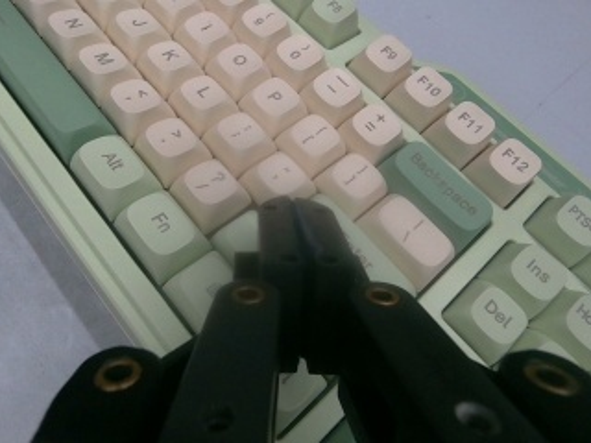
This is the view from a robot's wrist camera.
> The keyboard located at (237,119) is how far from the surface at (567,155)? Report lengths in metres.
approx 0.175 m
> The surface at (265,329) is how far from the surface at (301,386)? Report lengths in metres.
approx 0.032 m
> The surface at (226,203) is how far from the surface at (325,202)? Report lengths in metres.
approx 0.030 m
> The surface at (488,364) is how far from the surface at (87,181)? Report lengths in metres.
approx 0.122 m
> How much distance separates the camera from the keyboard located at (237,119)? Report lengths in metres.
The keyboard located at (237,119) sits about 0.124 m away.
> For the surface at (265,329) and the surface at (226,203), which is farther from the camera?
The surface at (226,203) lies farther out.
> How far does the surface at (301,386) lie from the point of view of this shot? Report lengths in metres.
0.089 m from the camera.
> Camera distance of the surface at (567,155)? Report lengths in metres.
I'd estimate 0.211 m.
